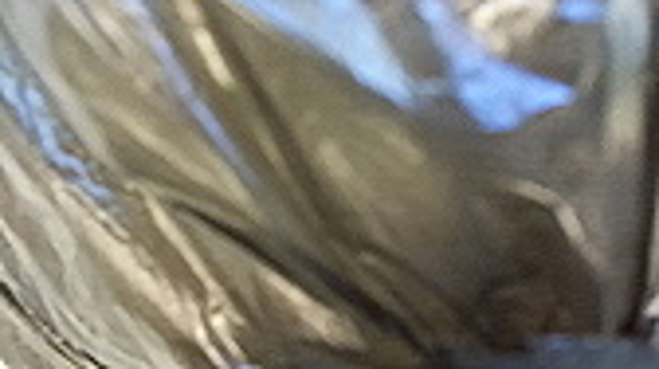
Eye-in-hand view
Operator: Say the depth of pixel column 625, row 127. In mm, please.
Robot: Approximately 91 mm.
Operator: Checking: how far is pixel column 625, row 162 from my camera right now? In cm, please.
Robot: Roughly 9.3 cm from the viewpoint.
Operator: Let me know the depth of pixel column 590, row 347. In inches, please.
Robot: I'd estimate 3.2 in.
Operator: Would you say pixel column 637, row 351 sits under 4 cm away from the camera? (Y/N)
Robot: N
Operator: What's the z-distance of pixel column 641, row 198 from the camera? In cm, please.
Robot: The camera is 9.6 cm from pixel column 641, row 198.
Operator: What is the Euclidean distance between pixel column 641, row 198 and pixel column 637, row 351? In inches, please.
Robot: Around 1.6 in.
